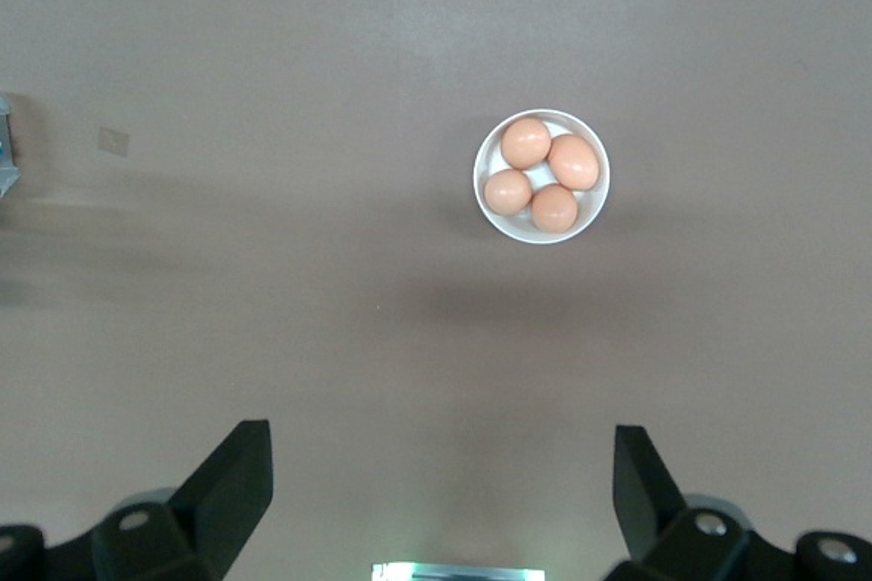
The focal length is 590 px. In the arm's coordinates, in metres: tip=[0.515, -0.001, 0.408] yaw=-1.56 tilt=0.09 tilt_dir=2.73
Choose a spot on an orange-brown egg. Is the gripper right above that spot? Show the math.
Orange-brown egg: at (554, 210)
Going straight down, the gripper lands at: (485, 208)
Gap right in the picture ≈ 0.062 m
Gap up in the picture ≈ -0.001 m
Picture right, in the arm's axes = (cos(yaw), sin(yaw)) = (cos(-1.56), sin(-1.56)) = (0.011, -1.000)
Picture up, in the arm's axes = (-sin(yaw), cos(yaw)) = (1.000, 0.011)
Move = gap right * picture right + gap up * picture up = 0.062 * (0.011, -1.000) + (-0.001) * (1.000, 0.011) = (0.000, -0.062) m
Target = tip + move = (0.515, -0.001) + (0.000, -0.062) = (0.515, -0.063) m
Length of the move = sqrt(0.000^2 + (-0.062)^2) = 0.062 m
Lined up (within 0.02 m)? 0.062 >= 0.02, so no
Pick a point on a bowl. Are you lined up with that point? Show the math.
Bowl: at (561, 122)
Going straight down, the gripper lands at: (485, 208)
Gap right in the picture ≈ 0.071 m
Gap up in the picture ≈ 0.075 m
Picture right, in the arm's axes = (cos(yaw), sin(yaw)) = (cos(-1.56), sin(-1.56)) = (0.011, -1.000)
Picture up, in the arm's axes = (-sin(yaw), cos(yaw)) = (1.000, 0.011)
Move = gap right * picture right + gap up * picture up = 0.071 * (0.011, -1.000) + 0.075 * (1.000, 0.011) = (0.076, -0.070) m
Target = tip + move = (0.515, -0.001) + (0.076, -0.070) = (0.591, -0.071) m
Length of the move = sqrt(0.076^2 + (-0.070)^2) = 0.103 m
Lined up (within 0.02 m)? 0.103 >= 0.02, so no
